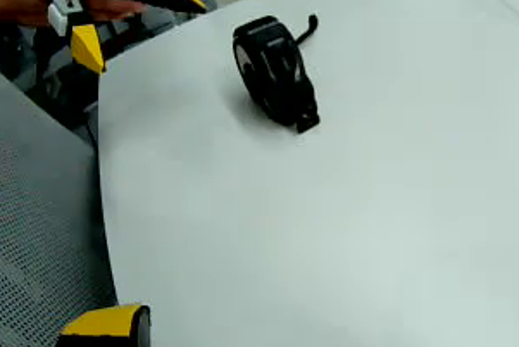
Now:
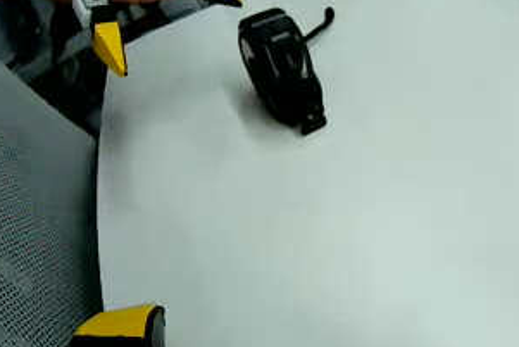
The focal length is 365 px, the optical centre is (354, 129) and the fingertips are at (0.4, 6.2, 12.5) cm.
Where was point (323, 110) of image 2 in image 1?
[316, 109]
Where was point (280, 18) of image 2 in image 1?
[273, 25]
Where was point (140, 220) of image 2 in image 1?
[142, 224]
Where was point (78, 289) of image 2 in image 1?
[90, 295]
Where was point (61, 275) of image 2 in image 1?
[70, 280]
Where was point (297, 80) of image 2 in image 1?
[291, 82]
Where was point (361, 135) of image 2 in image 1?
[352, 135]
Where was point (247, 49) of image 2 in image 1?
[242, 55]
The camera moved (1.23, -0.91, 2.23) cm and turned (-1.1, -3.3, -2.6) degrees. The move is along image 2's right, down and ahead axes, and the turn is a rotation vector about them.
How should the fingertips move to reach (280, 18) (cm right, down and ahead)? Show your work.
Same point in image 1: (273, 25)
Lens distortion: small
Corrected for the turn = (273, 25) rotated by (1.1, 3.3, 2.6) degrees = (299, 15)
Shift in x = 299 − 280 = 19 px
Pixels from centre = 299 − 354 = -55 px
Depth = (focal length × move right − pixels from centre × move ahead) / shift = (365 × 1.23 − (-55) × 2.23) / 19 = (448.95 − (-122.65)) / 19 = 571.6 / 19 = 30.1 cm
Right of the camera ≈ -6.4 cm
Down from the camera ≈ -9.6 cm
Offset = (right, down, depth) − fingertips = (-6.4, -9.6, 30.1) − (0.4, 6.2, 12.5) = (-6.8, -15.8, 17.6) cm
Between the fingers? no
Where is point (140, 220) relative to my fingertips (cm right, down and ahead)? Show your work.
Same point in image 1: (142, 224)
Lens distortion: too large to triangulate
Depth ≈ 24.5 cm
Right of the camera ≈ -16.7 cm
Down from the camera ≈ 7.1 cm
Offset = (right, down, depth) − fingertips = (-16.7, 7.1, 24.5) − (0.4, 6.2, 12.5) = (-17.1, 0.9, 12.0) cm
Between the fingers? no
